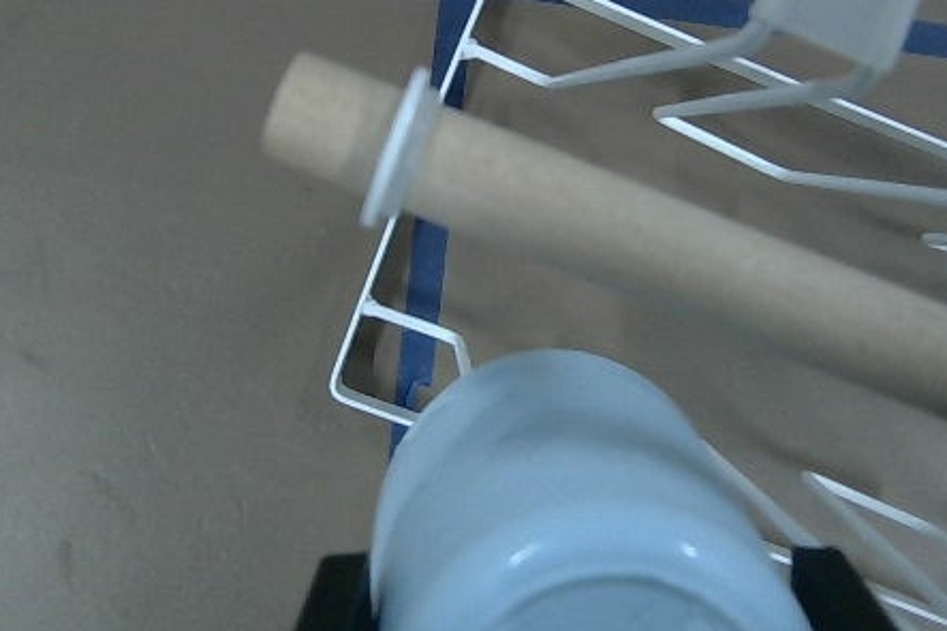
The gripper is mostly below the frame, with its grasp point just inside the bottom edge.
(1) Camera-to-cup at 576,548 range? A rough figure will do.
Solution: 5 inches
